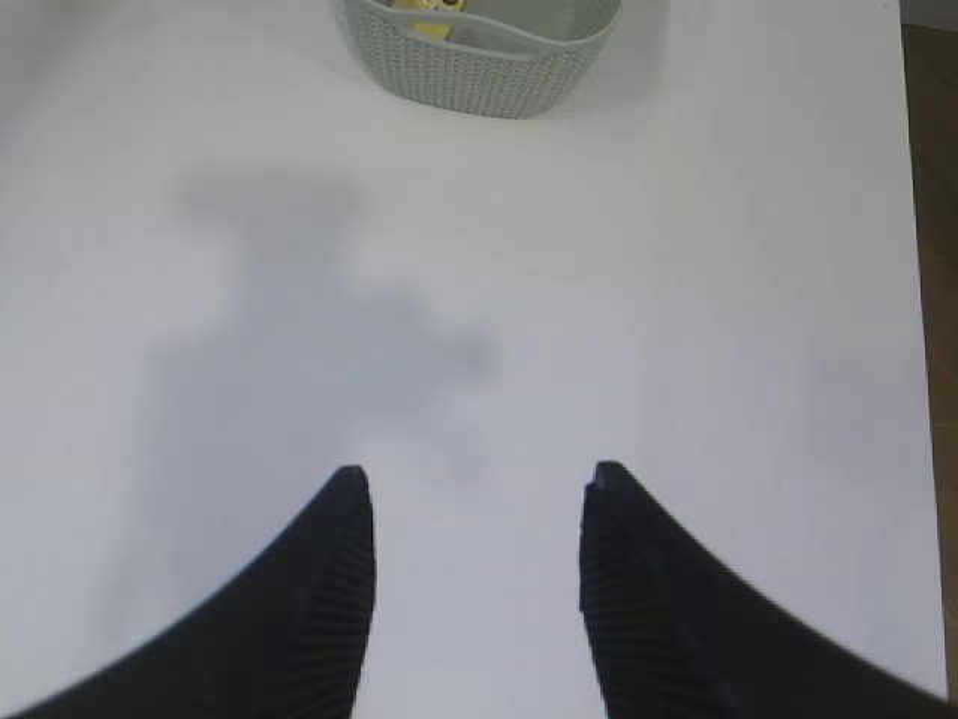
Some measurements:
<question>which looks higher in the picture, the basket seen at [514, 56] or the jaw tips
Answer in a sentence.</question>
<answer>In the picture, the basket seen at [514, 56] appears higher than the jaw tips.</answer>
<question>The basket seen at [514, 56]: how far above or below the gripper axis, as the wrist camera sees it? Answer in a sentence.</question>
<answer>The TCP, moving up or down in the tool frame to center on the basket seen at [514, 56], needs to go 1.8 inches up.</answer>
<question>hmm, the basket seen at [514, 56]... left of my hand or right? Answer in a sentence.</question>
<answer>The basket seen at [514, 56] lies to the gripper's right.</answer>
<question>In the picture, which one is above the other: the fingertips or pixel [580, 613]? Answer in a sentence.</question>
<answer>The fingertips appear above pixel [580, 613] in the picture.</answer>
